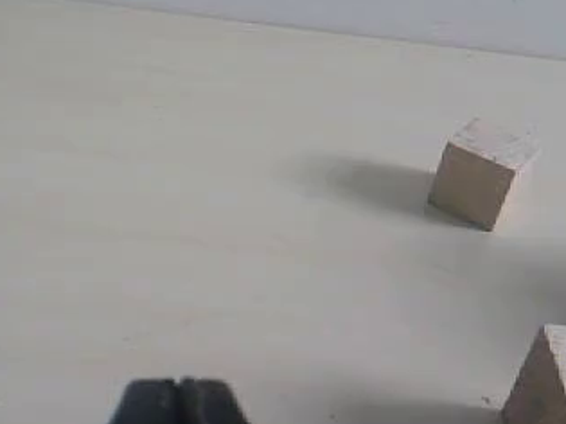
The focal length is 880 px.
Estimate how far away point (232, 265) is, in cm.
43.0
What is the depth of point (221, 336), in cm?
38.9
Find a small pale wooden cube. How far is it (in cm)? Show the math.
Position in the image: (486, 160)
Opposite edges: (458, 216), (503, 127)
Apparent size = sqrt((503 - 458)**2 + (216 - 127)**2) = 100 px
True size ~ 5.3 cm
Distance from the camera = focal length * true size / apparent size = 880 * 5.3 / 100 = 46.6 cm
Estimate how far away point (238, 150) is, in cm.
52.0
